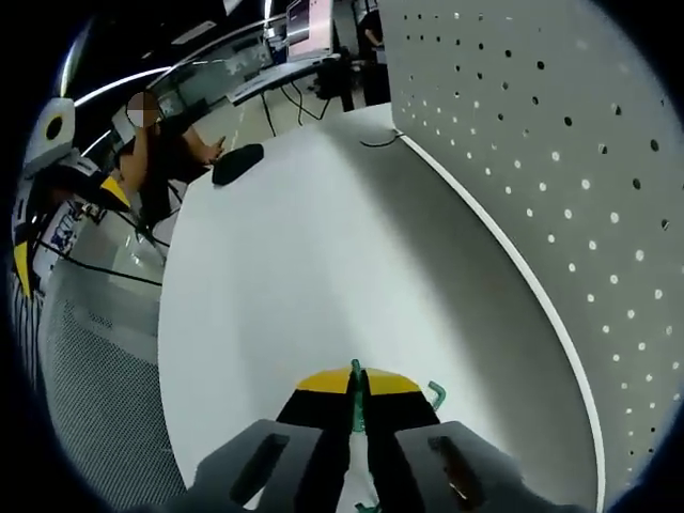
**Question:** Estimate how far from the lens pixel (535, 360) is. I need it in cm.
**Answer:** 11.7 cm

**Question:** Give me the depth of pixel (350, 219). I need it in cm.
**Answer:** 21.6 cm

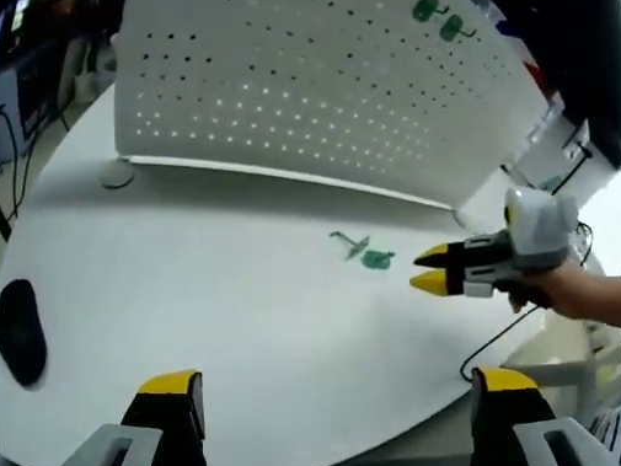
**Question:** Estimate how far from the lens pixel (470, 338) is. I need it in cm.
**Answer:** 32.5 cm

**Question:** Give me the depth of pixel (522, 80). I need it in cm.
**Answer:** 29.1 cm

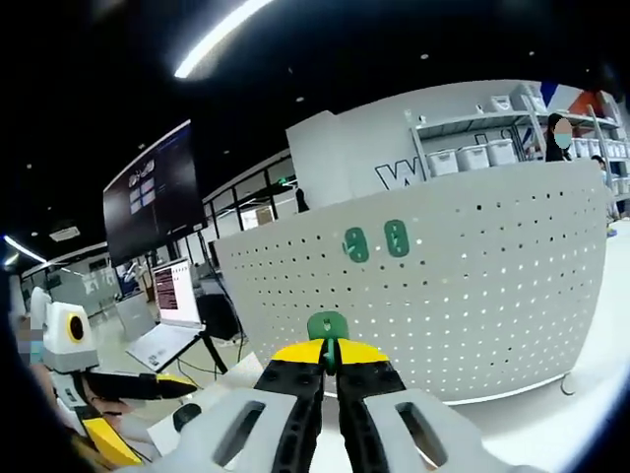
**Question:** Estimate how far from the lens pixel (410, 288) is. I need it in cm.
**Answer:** 23.9 cm

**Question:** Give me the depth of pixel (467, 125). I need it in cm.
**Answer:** 169.4 cm

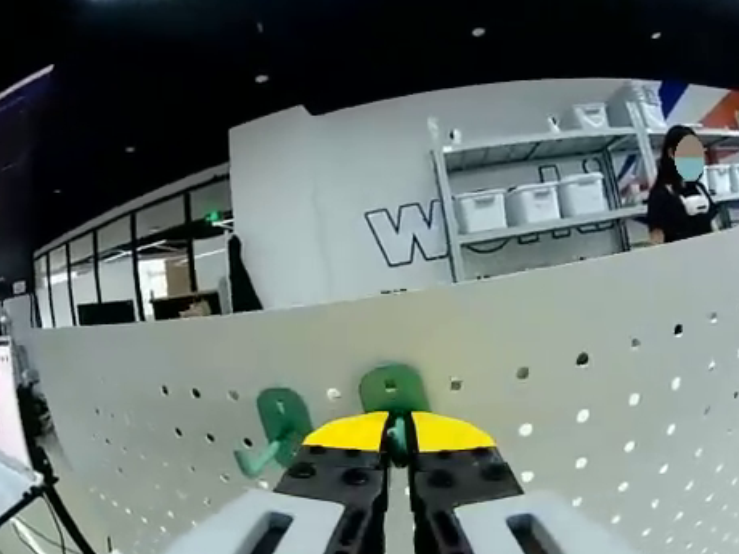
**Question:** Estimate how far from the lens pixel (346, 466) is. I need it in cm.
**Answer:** 7.3 cm

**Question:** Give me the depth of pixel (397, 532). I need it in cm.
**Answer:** 13.4 cm

